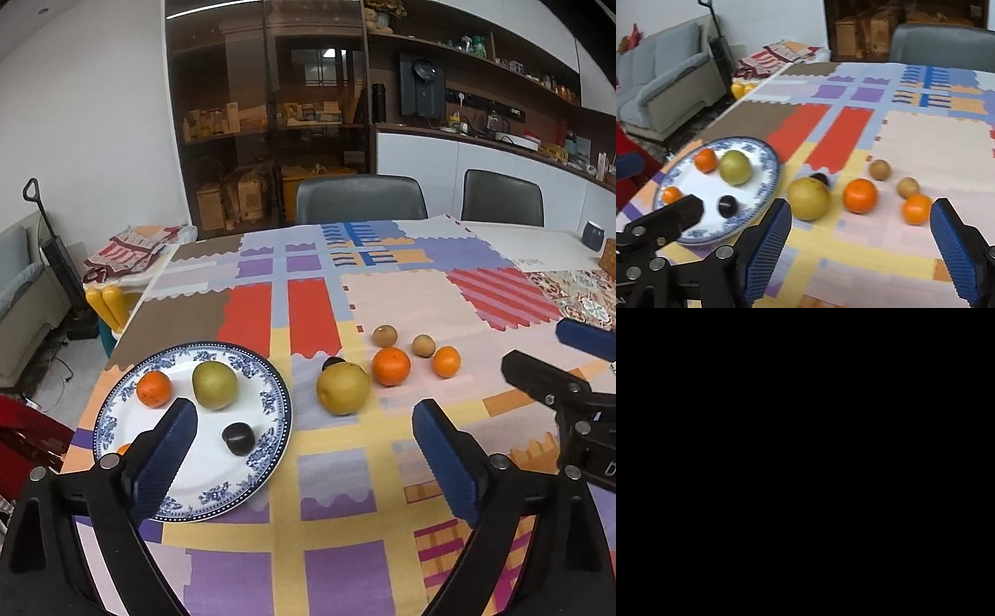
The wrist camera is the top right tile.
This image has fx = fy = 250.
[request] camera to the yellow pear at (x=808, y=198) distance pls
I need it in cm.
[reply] 26.1 centimeters.
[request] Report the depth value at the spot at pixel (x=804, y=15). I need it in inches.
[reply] 60.4 inches.
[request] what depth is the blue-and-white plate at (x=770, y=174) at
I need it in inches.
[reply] 13.5 inches.
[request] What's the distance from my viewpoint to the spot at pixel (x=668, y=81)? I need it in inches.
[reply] 64.0 inches.
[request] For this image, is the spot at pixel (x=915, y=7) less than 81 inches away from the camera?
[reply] Yes.
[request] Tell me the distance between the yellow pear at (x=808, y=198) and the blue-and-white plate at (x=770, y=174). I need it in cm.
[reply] 9.8 centimeters.
